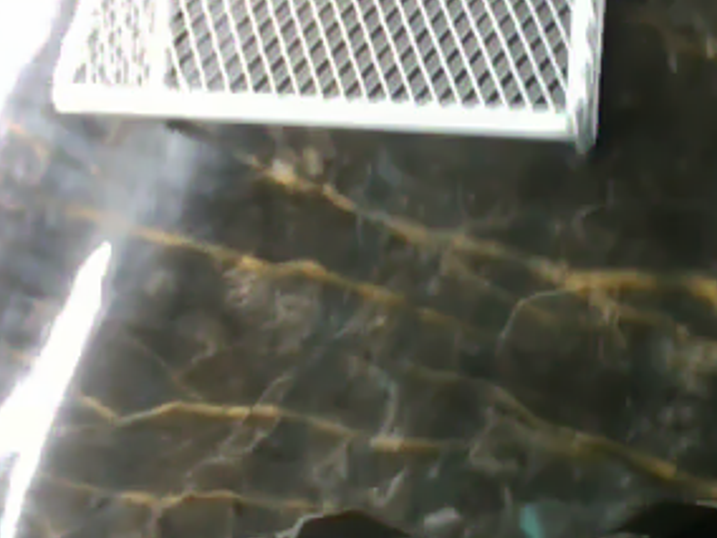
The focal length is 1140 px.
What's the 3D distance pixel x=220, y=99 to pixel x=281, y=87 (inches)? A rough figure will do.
It comes to 2 inches.
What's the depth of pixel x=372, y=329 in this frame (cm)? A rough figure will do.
Close to 30 centimetres.
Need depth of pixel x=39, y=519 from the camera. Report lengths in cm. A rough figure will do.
It's 32 centimetres away.
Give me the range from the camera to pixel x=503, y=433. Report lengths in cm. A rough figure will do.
Around 29 centimetres.
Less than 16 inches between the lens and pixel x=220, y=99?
yes
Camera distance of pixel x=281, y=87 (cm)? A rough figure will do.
30 centimetres, roughly.
